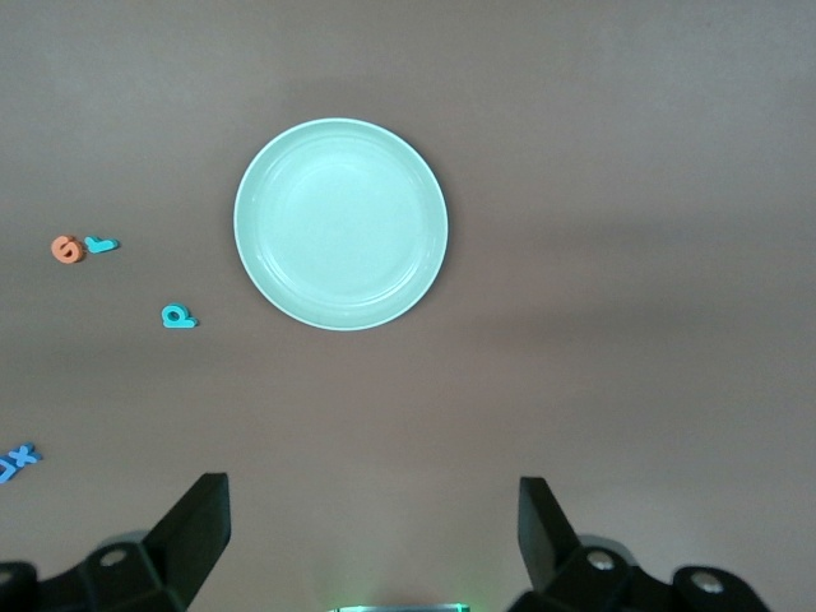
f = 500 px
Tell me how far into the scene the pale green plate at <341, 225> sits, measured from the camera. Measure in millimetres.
Close to 477 mm.
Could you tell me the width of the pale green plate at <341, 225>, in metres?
About 0.199 m across.
